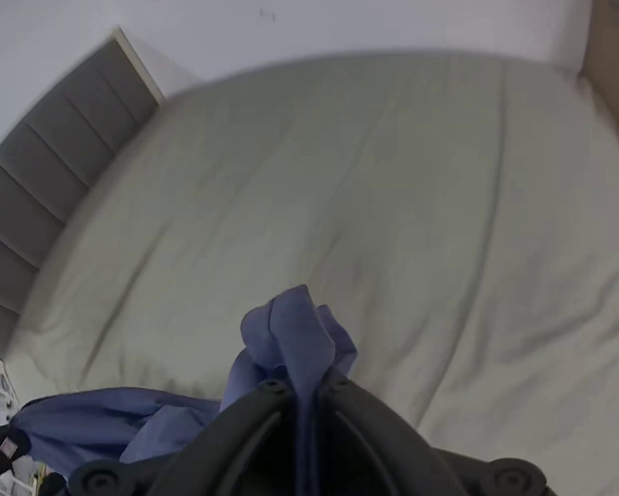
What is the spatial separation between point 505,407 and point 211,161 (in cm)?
62.6

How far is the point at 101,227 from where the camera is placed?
578mm

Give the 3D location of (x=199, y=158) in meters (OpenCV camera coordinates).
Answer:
(-0.244, -0.200, 0.578)

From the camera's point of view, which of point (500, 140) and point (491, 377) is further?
point (500, 140)

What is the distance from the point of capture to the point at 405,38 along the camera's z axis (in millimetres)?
614

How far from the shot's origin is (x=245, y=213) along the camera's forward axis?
43.6 cm

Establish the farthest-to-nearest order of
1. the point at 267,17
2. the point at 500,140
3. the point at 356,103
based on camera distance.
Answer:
1. the point at 267,17
2. the point at 356,103
3. the point at 500,140

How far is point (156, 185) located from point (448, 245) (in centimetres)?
59.6

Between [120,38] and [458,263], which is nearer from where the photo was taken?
[458,263]

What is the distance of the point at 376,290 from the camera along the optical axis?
1.021ft

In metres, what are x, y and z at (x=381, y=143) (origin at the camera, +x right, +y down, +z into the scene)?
(0.119, -0.171, 0.437)

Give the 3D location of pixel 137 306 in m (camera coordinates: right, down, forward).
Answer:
(-0.281, 0.095, 0.401)

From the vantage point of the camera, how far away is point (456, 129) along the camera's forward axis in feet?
1.35

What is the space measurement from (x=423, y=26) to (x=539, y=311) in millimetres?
737

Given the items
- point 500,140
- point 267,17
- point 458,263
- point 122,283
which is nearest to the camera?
point 458,263

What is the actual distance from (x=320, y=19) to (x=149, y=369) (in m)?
0.91

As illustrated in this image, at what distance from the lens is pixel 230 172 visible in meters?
0.51

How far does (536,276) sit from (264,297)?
1.090ft

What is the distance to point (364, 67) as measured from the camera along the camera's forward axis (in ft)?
2.02

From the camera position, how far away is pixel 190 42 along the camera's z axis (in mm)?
764

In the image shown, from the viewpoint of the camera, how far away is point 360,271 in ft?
1.08

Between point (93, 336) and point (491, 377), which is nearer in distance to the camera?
point (491, 377)
